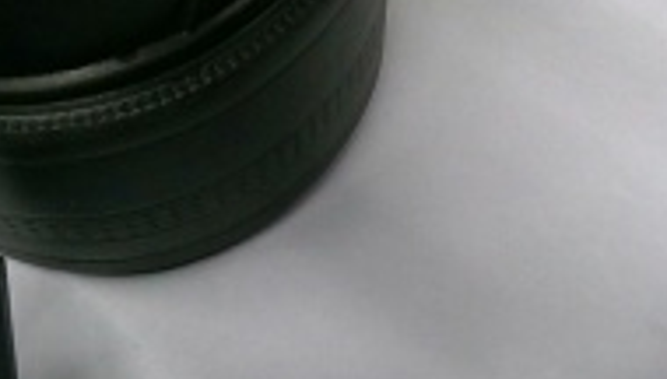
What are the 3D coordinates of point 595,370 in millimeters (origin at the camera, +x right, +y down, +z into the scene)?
(37, 25, 107)

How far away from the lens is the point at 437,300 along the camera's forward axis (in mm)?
111

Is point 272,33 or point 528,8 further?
point 528,8

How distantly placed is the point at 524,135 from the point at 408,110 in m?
0.02

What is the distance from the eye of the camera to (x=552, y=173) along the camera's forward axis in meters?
0.12

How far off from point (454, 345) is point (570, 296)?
1.9 cm

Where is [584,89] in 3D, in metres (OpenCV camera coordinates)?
(0.041, -0.016, 0.128)

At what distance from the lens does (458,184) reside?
0.12 metres

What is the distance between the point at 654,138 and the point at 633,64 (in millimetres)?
14

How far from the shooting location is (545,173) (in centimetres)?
12.1

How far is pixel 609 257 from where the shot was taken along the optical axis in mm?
114

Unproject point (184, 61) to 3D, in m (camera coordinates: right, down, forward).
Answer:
(-0.016, -0.013, 0.079)

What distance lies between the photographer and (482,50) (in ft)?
0.43

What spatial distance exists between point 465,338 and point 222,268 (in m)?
0.04

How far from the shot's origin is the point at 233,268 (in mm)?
113

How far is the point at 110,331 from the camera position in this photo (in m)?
0.11

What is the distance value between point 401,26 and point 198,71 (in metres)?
0.06

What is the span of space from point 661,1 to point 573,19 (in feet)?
0.05

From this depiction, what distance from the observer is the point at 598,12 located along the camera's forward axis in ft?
0.44

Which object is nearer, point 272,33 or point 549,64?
point 272,33
